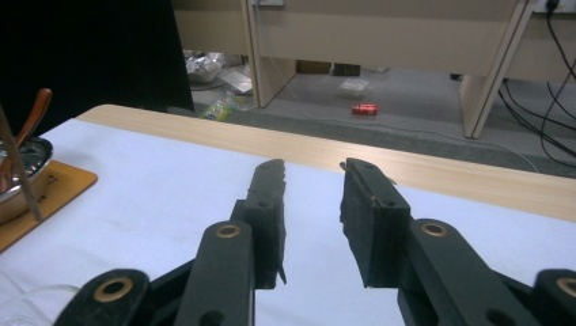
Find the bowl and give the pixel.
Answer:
(36, 156)

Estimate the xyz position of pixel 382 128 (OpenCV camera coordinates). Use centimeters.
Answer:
(52.5, -19.6, 164.3)

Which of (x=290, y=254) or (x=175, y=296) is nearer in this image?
(x=175, y=296)

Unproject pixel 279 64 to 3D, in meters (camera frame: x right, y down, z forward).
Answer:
(-0.059, -0.658, 1.958)

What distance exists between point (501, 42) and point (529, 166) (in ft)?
1.855

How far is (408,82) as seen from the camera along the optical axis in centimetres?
209.5

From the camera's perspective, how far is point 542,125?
152.7 cm

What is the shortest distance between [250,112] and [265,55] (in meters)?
0.361

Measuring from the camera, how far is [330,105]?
73.84 inches

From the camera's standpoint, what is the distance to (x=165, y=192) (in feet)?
1.118

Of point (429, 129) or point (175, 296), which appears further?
point (429, 129)

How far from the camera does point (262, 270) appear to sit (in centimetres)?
7.9

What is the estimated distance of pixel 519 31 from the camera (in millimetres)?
1175

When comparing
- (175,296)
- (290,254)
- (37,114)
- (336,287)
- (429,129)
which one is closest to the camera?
(175,296)

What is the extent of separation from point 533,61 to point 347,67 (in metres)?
1.170

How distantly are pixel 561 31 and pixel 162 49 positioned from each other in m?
1.658

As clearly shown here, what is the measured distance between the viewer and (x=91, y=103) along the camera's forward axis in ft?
4.662

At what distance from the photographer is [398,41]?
1.370 metres
